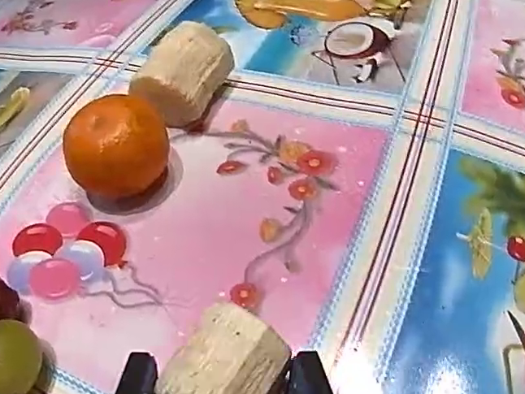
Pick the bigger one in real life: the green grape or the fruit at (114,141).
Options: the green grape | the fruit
the fruit
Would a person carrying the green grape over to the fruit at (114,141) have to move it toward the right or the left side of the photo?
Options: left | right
right
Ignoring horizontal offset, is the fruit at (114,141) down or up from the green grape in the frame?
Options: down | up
up
